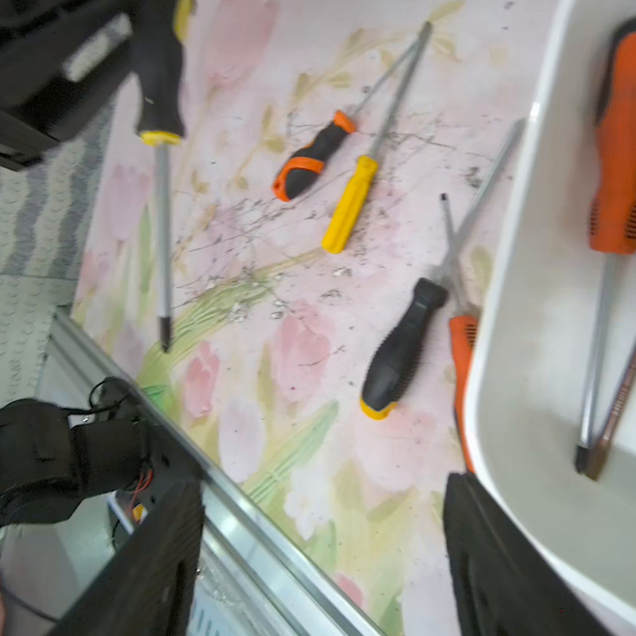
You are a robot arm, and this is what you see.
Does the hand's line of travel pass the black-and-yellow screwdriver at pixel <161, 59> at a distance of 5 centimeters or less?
no
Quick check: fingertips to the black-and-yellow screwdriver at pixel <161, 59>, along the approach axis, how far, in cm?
The black-and-yellow screwdriver at pixel <161, 59> lies ahead of the gripper tips, along the gripper axis, by 11 centimeters.
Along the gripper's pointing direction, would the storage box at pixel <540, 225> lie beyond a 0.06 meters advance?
yes
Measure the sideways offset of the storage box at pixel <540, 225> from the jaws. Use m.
The TCP must translate sideways to align with the storage box at pixel <540, 225>, by 0.10 meters to the right.
